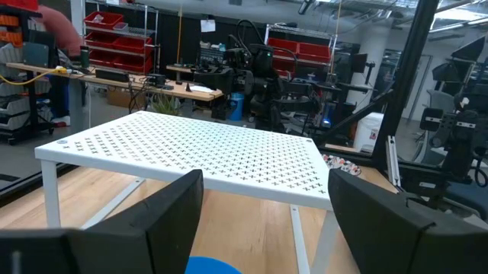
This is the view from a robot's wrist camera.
**In gripper-forward terms, how far away is the white perforated board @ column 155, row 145 from the tips, in mm?**
~180 mm

**For the next grasp on the white perforated board, shift left or shift right?**
Left

